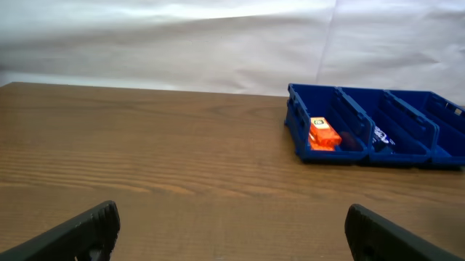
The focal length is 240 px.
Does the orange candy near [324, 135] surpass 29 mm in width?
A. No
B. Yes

B

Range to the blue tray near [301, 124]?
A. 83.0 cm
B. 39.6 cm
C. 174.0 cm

B

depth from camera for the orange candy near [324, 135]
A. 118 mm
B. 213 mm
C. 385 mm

C

